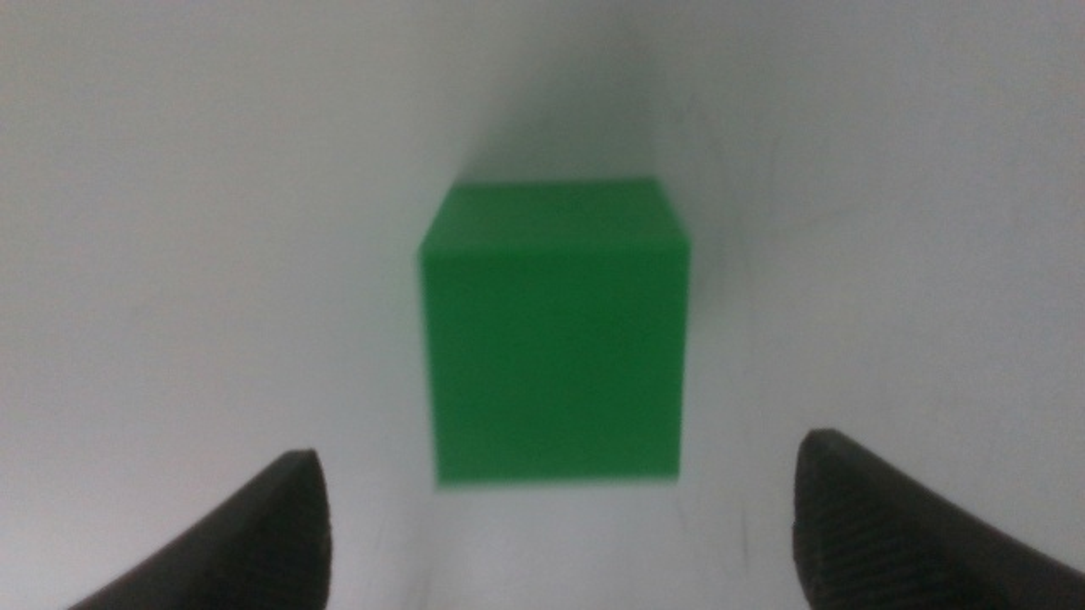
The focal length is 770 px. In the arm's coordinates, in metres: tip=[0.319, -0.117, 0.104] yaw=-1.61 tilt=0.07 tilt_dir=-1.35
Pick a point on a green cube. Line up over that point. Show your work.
Green cube: pixel (556, 331)
Spot straight below the gripper: (554, 425)
Offset right in the image ≈ 0.000 m
Offset up in the image ≈ 0.019 m
Image right, in the arm's axes = (cos(yaw), sin(yaw)) = (cos(-1.61), sin(-1.61)) = (-0.039, -0.999)
Image up, in the arm's axes = (-sin(yaw), cos(yaw)) = (0.999, -0.039)
Move = offset right × image right + offset up × image up = 0.000 × (-0.039, -0.999) + 0.019 × (0.999, -0.039) = (0.019, -0.001) m
New position = tip + move = (0.319, -0.117) + (0.019, -0.001) = (0.338, -0.118) m
Distance to move = √(0.019² + (-0.001)²) = 0.019 m
Already lined up (within 0.02 m)? 0.019 < 0.02, so yes
